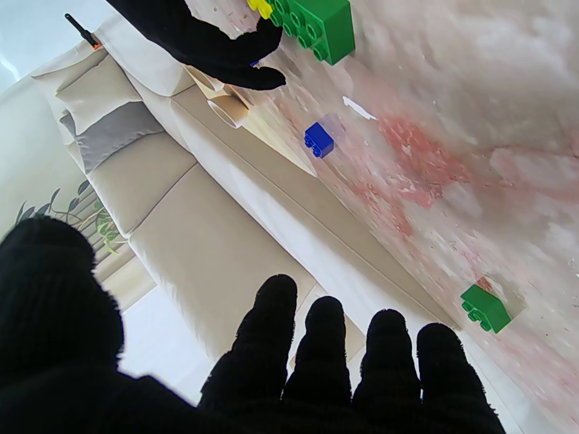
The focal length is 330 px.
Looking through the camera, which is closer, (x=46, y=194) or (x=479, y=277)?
(x=479, y=277)

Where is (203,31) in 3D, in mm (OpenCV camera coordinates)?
(-65, -141, 254)

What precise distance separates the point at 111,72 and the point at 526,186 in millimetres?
1070

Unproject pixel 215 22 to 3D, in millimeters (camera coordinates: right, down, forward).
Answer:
(-96, -254, 437)

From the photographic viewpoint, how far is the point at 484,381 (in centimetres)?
46.0

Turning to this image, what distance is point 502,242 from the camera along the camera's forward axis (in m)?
0.218

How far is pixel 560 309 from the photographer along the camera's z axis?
8.35 inches

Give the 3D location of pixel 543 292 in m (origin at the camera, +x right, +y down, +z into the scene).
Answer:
(0.173, 0.051, 0.217)

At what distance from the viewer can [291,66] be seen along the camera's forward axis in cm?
32.1

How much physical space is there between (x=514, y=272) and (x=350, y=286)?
0.332 meters

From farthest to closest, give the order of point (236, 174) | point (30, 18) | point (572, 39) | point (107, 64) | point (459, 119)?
point (30, 18), point (107, 64), point (236, 174), point (459, 119), point (572, 39)

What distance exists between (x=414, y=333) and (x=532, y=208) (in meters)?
0.387

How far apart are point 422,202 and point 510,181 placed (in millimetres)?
121

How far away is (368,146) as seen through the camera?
0.302 metres

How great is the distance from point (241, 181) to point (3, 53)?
2.661 m

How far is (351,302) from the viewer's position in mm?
536

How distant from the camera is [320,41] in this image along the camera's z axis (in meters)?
0.195

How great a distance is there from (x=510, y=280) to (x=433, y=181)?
3.80 inches

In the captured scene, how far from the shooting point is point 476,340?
0.468 metres

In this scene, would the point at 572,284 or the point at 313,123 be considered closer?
the point at 572,284

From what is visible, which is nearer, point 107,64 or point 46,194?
point 46,194

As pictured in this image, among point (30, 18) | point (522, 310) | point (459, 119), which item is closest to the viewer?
point (459, 119)

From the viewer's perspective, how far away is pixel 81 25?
42.05 inches
